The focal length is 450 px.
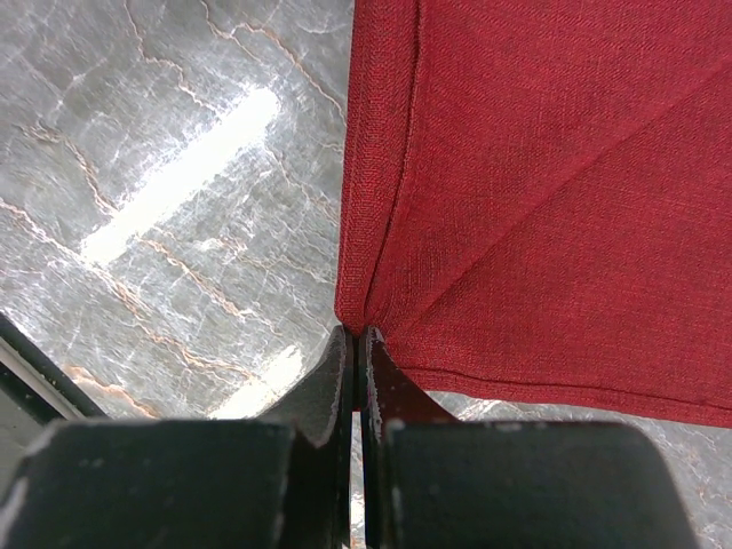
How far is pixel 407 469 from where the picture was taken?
0.112ft

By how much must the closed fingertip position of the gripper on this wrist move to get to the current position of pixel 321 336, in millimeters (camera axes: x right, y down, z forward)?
(-16, 6, 46)

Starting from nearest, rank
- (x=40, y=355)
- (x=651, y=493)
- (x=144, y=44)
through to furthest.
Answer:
(x=651, y=493), (x=144, y=44), (x=40, y=355)

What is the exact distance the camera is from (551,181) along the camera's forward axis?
18.0cm

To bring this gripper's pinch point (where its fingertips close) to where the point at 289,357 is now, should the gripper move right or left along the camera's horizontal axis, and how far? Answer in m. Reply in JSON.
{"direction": "left", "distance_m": 0.030}

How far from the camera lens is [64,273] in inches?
7.17

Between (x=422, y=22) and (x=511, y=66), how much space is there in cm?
3.9

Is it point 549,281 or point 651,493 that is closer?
point 651,493

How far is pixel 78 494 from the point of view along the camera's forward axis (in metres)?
0.03

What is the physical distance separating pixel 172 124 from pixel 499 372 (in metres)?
0.17

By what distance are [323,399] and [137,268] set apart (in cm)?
13.1

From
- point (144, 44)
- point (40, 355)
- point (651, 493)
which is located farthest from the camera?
point (40, 355)

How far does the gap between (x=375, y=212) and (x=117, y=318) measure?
11.7 cm

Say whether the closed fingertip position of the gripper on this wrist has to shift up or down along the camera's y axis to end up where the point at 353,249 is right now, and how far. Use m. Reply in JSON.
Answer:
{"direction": "up", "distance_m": 0.031}

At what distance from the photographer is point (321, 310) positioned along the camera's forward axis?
19.3cm

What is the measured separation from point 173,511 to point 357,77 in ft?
0.55

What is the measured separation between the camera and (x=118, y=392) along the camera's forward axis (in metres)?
0.19

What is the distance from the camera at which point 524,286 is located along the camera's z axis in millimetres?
190

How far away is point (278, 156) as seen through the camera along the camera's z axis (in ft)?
0.59

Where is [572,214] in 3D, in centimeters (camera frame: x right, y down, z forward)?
(8.7, -2.6, 18.6)

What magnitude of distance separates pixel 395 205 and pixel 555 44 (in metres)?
0.09

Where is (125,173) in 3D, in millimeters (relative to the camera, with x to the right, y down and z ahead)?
(-95, -41, 176)

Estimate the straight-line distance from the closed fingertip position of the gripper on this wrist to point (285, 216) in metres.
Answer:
0.07

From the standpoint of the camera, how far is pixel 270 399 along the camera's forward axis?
0.20 metres

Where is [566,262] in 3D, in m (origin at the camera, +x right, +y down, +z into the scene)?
(0.087, -0.006, 0.190)

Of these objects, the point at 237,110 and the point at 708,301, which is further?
the point at 708,301

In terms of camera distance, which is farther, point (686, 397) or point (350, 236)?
point (686, 397)
